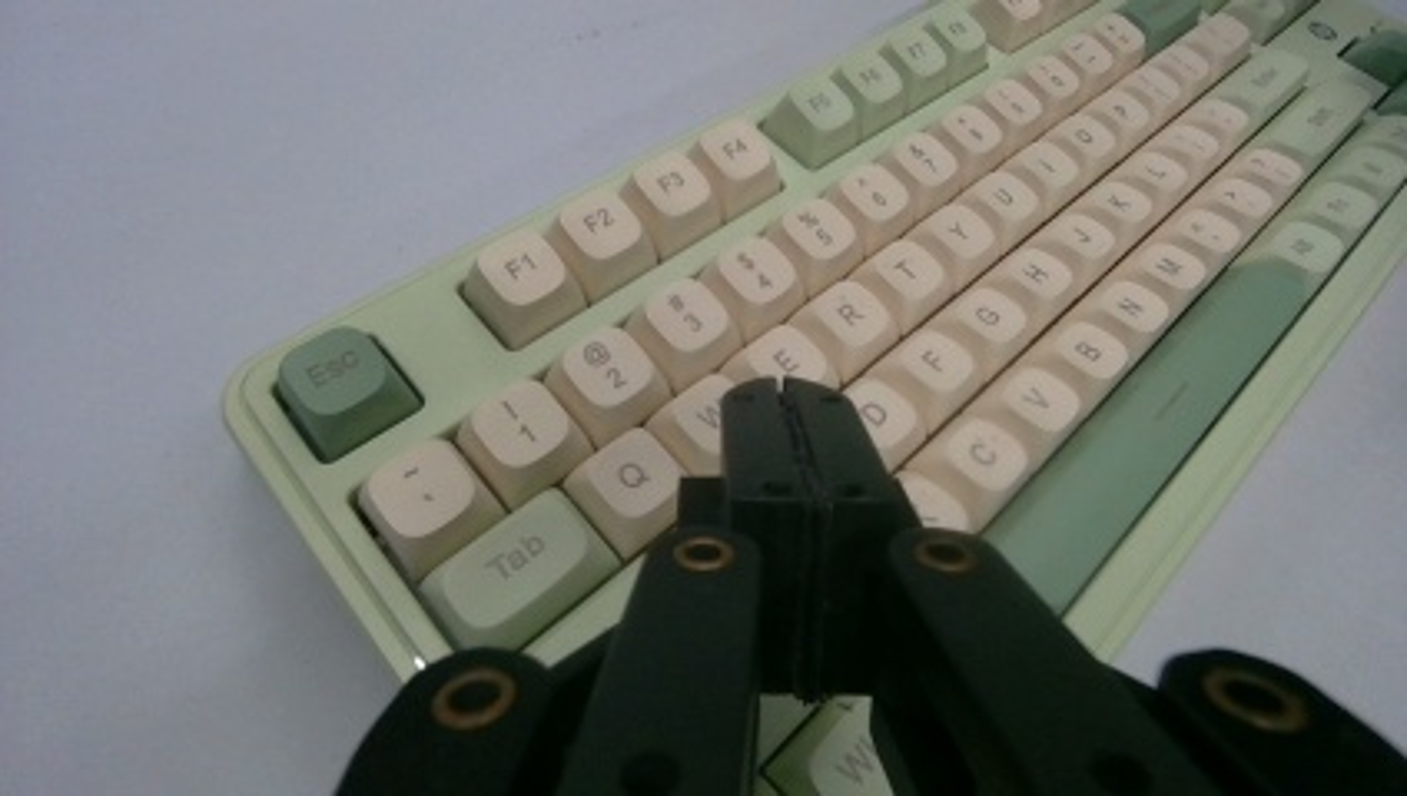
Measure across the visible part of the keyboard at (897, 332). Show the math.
Actual size: about 23.8 cm
Endpoints: (271, 350), (1353, 319)
Apparent size = sqrt((1353 - 271)^2 + (350 - 319)^2) = 1082 px
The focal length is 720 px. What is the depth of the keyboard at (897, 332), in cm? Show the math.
Distance = focal length * actual size / apparent size = 720 * 23.8 / 1082 = 15.8 cm
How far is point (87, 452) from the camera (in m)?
0.151
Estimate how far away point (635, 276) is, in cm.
15.0
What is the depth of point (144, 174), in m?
0.196
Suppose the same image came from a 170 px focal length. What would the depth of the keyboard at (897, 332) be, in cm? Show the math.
Distance = focal length * actual size / apparent size = 170 * 23.8 / 1082 = 3.7 cm
